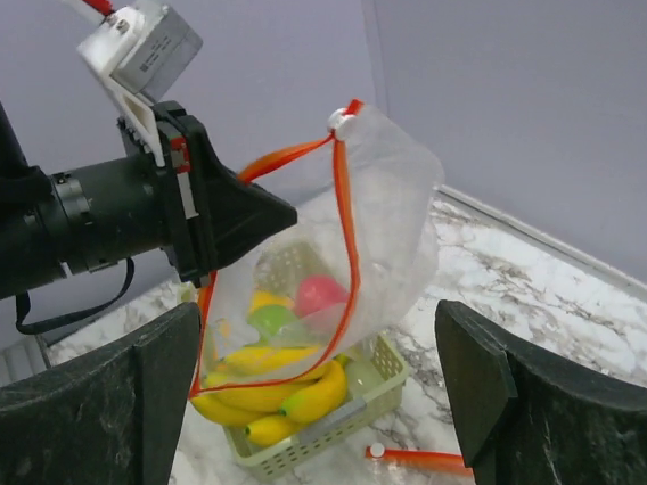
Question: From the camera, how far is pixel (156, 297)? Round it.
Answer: Approximately 30 inches

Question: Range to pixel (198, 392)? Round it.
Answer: Approximately 17 inches

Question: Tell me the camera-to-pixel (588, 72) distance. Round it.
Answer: Approximately 22 inches

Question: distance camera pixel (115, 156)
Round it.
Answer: Approximately 27 inches

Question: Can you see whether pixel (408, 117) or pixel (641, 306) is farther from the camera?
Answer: Pixel (408, 117)

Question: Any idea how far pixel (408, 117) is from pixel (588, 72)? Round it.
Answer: Approximately 14 inches

